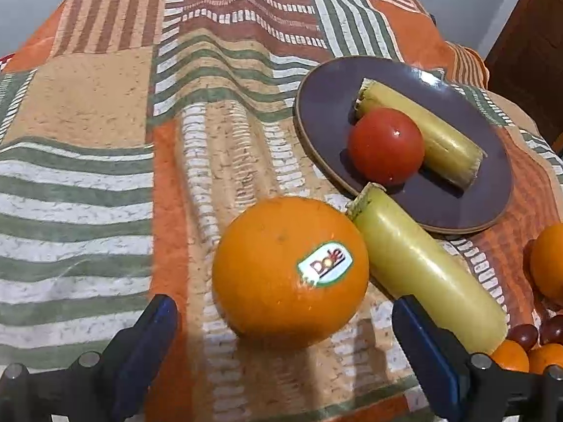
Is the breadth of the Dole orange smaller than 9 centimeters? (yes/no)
Yes

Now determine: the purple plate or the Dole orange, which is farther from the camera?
The purple plate

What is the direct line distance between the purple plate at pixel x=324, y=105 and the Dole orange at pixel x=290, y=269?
Approximately 15.2 centimeters

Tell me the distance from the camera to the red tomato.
Approximately 16.1 centimeters

